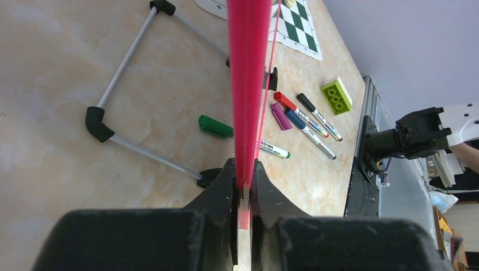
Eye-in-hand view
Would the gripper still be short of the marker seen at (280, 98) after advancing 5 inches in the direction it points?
Yes.

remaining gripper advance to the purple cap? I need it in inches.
6.3 inches.

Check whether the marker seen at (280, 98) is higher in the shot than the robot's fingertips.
Yes.

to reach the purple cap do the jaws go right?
Yes.

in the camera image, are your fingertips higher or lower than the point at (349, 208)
Higher.

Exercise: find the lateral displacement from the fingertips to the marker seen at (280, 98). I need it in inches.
Right: 2.0 inches.

